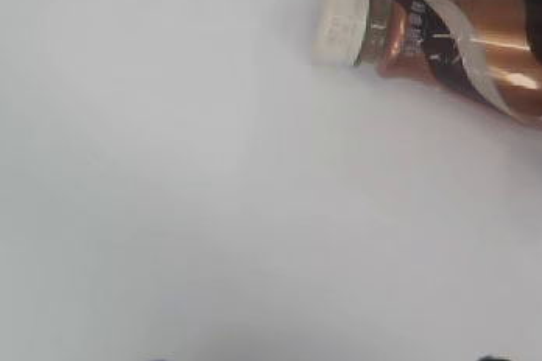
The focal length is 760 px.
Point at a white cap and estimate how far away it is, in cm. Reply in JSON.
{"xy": [340, 33], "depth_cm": 30.4}
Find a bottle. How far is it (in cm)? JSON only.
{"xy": [524, 53], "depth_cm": 30.2}
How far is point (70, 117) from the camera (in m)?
0.323
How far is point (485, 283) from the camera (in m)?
0.362
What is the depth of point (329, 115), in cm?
34.1
